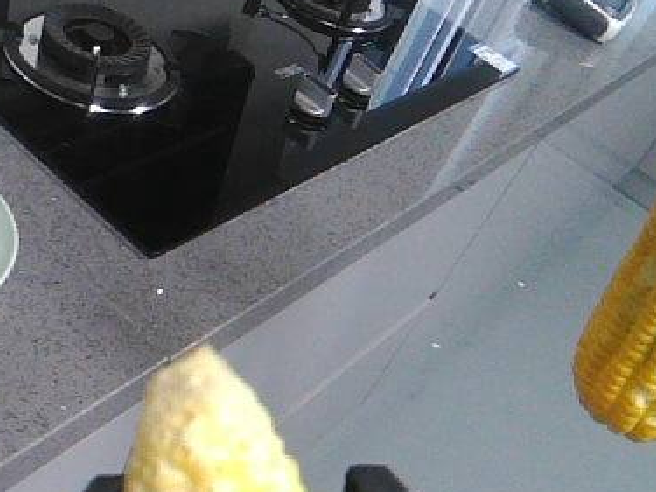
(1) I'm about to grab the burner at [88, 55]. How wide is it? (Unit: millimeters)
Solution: My estimate is 161 millimeters.
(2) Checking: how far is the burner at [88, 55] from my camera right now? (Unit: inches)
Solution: 32.7 inches from the camera.
